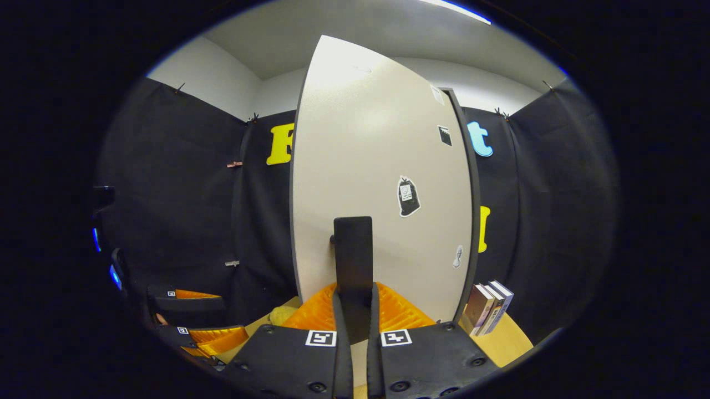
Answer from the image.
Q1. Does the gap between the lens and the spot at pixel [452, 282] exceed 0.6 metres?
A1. No.

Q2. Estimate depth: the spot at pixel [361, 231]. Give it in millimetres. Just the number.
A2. 128

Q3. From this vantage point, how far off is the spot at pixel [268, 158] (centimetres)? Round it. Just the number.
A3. 92

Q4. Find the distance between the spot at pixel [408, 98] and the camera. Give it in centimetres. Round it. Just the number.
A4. 22

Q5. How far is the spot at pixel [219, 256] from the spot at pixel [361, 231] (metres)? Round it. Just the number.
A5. 1.04

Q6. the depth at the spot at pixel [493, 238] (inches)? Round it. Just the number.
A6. 27

